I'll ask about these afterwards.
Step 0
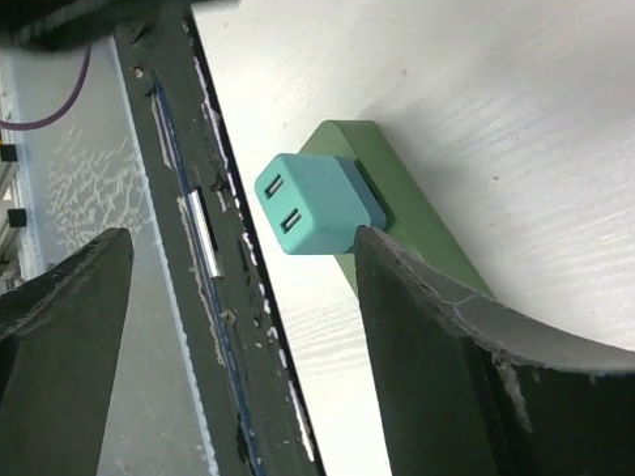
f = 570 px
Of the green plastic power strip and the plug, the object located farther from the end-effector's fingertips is the green plastic power strip.
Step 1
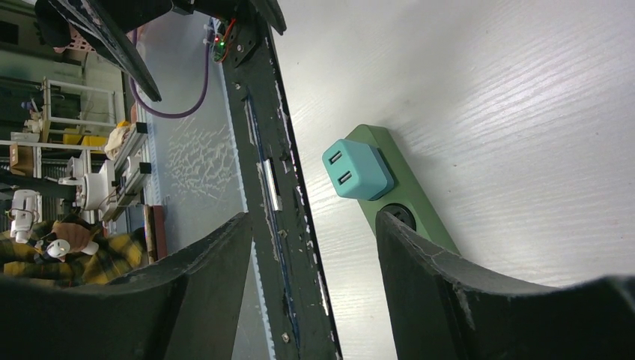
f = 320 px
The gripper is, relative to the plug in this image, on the left.
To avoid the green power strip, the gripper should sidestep left.
